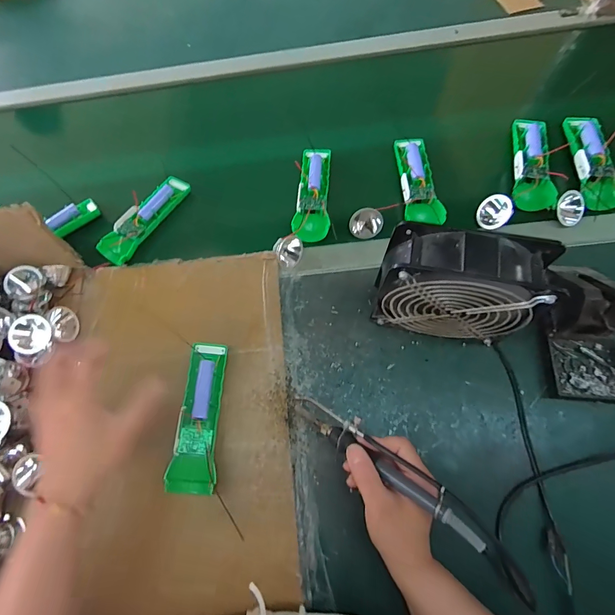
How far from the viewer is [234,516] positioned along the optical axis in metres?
0.369

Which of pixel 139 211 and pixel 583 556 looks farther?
pixel 139 211

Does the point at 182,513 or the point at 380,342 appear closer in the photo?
the point at 182,513

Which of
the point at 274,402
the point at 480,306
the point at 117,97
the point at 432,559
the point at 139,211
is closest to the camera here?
the point at 432,559

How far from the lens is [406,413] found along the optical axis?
16.49 inches

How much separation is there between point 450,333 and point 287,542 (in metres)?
0.279

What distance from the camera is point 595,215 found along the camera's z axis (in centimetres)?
48.6

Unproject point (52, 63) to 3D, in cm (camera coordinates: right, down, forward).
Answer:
(-55.7, -53.2, 73.1)

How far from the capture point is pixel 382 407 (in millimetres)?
421

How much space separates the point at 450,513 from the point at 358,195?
0.573 metres

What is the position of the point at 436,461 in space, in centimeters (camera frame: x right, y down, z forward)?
(13.2, 16.1, 39.9)

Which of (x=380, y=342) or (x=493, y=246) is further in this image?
(x=380, y=342)

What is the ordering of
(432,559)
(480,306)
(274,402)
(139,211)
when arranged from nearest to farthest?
(432,559)
(480,306)
(274,402)
(139,211)

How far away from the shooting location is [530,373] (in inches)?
16.93

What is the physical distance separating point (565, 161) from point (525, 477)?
1.355 ft

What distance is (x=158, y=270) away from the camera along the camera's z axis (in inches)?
19.04

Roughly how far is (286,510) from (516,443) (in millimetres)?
248

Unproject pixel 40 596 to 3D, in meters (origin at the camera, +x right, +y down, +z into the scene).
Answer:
(-0.196, 0.212, 0.251)

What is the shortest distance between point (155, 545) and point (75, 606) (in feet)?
0.247

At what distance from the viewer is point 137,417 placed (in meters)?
0.311

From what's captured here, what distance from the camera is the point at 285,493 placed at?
379mm

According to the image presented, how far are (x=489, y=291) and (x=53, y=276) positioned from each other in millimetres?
501

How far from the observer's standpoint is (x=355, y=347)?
45.0cm
